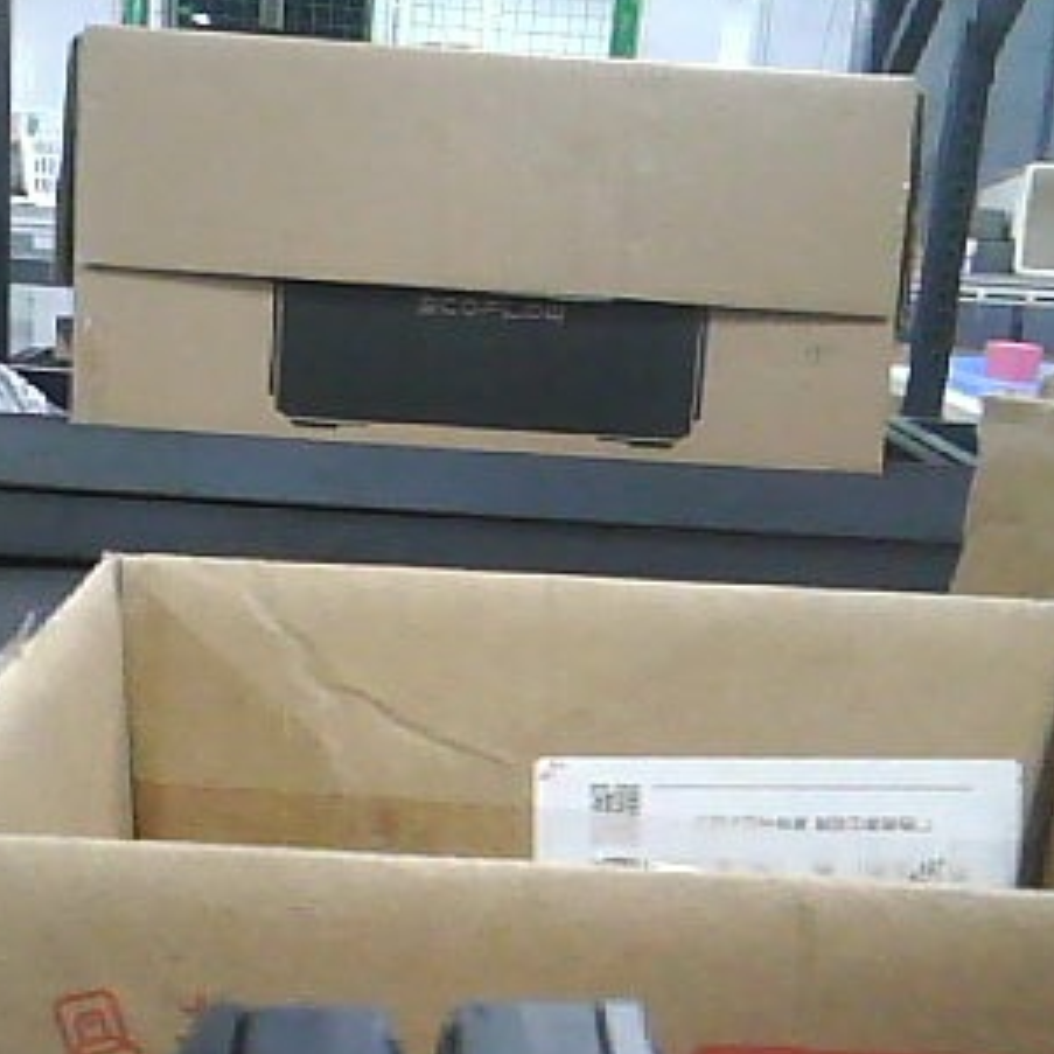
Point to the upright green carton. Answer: This photo doesn't show any upright green carton.
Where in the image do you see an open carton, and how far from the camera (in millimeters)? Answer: (362, 919), 228 mm
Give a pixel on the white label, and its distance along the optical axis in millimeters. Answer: (779, 821), 352 mm
